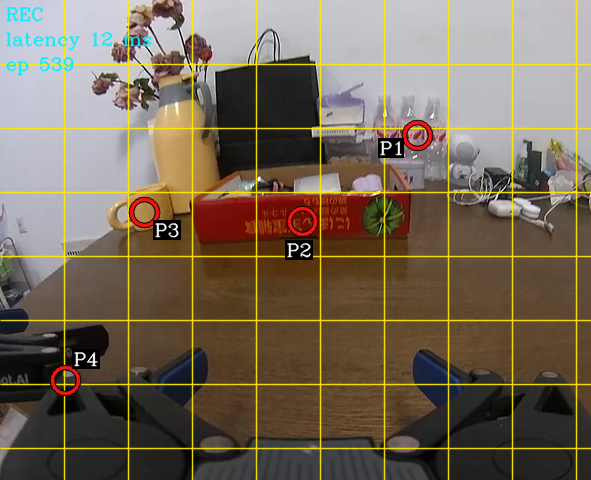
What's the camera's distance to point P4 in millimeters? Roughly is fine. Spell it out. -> Sixty-seven millimetres
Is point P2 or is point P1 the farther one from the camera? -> Point P1
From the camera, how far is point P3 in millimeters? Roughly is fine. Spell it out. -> Five hundred ninety-three millimetres
